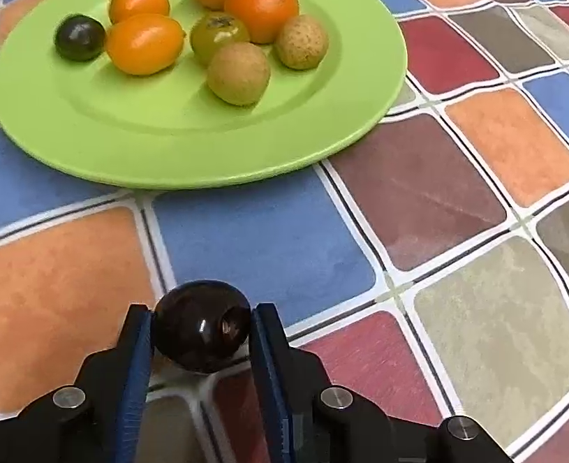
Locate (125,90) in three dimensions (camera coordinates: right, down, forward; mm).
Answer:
(-76, -69, 192)

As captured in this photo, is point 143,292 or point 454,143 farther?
point 454,143

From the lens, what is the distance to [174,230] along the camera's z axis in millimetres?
158

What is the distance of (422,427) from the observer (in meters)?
0.08

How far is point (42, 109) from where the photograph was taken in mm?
167

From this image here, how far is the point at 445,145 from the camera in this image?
194 mm

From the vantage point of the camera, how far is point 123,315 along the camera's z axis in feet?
0.46

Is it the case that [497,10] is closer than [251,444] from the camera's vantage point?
No

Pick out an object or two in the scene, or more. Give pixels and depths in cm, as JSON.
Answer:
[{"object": "big round light green plate", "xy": [165, 151], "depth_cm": 15.8}, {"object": "small round dark purple fruit", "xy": [203, 325], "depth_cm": 11.2}]

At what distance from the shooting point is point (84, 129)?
164 millimetres

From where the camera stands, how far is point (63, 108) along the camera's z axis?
0.562 ft

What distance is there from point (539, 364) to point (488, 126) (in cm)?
12.3

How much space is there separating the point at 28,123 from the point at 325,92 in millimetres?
133

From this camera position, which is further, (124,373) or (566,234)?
(566,234)

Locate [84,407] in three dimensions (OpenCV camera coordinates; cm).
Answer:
(-3.7, 3.5, 7.3)

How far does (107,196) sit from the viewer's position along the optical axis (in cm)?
16.3

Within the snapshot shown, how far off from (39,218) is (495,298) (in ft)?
0.61

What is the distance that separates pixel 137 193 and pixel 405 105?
137 millimetres
